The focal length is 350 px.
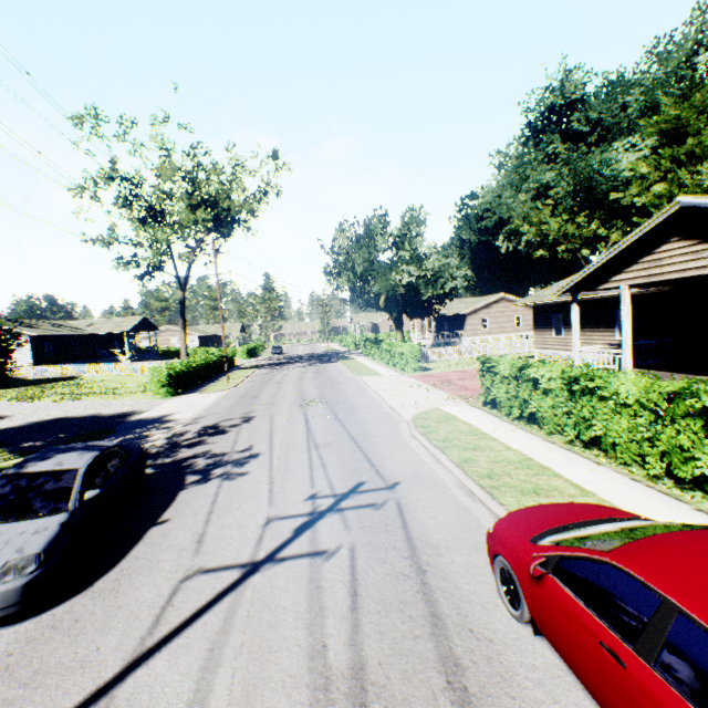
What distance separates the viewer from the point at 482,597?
4758 millimetres

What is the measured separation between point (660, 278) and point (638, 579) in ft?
40.8

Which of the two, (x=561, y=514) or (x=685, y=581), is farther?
(x=561, y=514)

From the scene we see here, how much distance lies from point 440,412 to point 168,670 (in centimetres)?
1158

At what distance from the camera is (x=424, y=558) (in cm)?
565

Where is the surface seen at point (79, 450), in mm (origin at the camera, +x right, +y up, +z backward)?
(-5715, -2012, -7359)

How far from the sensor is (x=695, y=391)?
21.7ft

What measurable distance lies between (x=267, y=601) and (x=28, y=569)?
345 centimetres

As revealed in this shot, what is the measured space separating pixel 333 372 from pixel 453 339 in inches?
945

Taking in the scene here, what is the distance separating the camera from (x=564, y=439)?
10.2m

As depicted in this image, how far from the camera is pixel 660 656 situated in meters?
2.58

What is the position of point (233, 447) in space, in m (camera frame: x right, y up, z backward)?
(-4.08, -3.17, -12.02)

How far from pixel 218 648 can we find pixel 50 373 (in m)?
45.7

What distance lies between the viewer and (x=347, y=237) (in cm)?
3281

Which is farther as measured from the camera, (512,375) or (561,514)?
(512,375)

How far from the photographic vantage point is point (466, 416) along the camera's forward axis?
13195 millimetres

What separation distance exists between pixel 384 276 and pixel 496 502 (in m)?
22.9

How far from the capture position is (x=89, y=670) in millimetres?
4133

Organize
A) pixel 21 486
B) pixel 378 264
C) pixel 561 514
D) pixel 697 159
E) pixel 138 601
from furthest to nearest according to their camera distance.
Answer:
pixel 697 159 → pixel 378 264 → pixel 21 486 → pixel 138 601 → pixel 561 514

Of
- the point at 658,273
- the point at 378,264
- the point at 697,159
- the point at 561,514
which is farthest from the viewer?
the point at 697,159

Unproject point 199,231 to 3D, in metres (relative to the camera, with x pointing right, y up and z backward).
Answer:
(-15.88, 12.58, -36.44)

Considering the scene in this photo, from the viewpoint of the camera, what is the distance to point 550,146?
5331 cm
